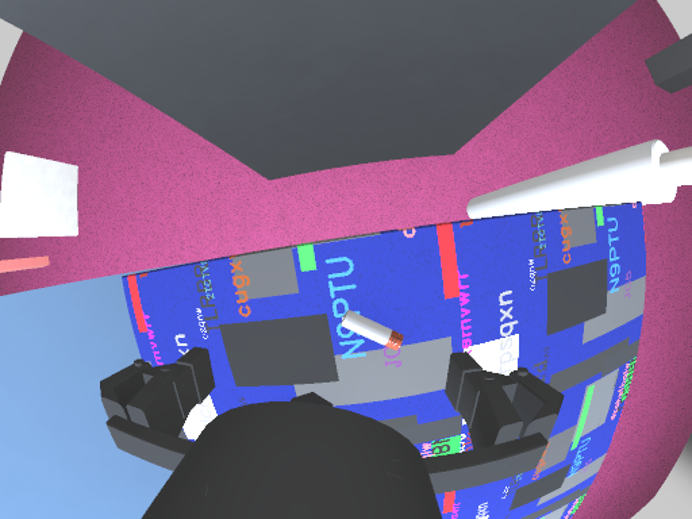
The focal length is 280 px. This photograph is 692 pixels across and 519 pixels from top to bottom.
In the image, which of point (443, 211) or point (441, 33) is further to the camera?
point (443, 211)

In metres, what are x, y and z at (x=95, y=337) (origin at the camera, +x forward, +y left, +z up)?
(0.392, 0.529, -0.164)

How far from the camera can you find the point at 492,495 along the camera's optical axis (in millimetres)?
234

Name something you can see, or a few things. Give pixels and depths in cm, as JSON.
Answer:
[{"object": "battery", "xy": [372, 330], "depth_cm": 20.7}]

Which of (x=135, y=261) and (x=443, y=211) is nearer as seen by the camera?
(x=443, y=211)

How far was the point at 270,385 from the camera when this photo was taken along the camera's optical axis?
0.229 m

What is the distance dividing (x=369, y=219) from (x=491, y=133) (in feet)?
1.911

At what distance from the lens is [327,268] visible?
219 millimetres

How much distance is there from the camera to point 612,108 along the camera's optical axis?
804 millimetres

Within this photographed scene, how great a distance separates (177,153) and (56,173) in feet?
2.590

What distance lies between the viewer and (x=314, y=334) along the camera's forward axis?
8.81 inches

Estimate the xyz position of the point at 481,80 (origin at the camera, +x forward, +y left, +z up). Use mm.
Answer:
(371, -239, 315)

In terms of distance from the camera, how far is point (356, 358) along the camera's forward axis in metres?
0.224

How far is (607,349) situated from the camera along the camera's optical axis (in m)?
0.215

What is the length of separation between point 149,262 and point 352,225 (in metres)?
0.852

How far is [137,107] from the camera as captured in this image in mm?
898

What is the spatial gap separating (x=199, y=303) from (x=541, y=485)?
0.516 m

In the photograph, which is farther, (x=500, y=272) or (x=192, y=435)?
(x=192, y=435)
